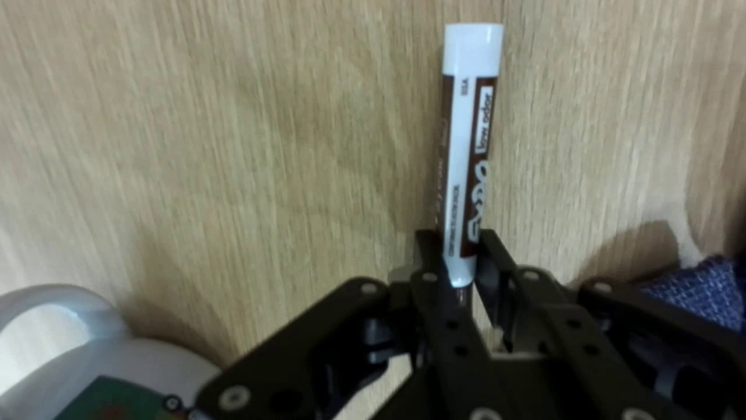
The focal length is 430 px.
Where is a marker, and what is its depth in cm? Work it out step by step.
Pixel: (467, 157)
Edge pixels: (458, 288), (474, 23)
Apparent span = √((474 − 458)² + (288 − 23)²) = 265 px
Real span ≈ 8.9 cm
Distance = focal length × real span / apparent span = 430 × 8.9 / 265 = 14.4 cm
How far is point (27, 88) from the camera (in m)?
0.166
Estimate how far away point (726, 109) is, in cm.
15.2
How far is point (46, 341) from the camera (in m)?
0.213
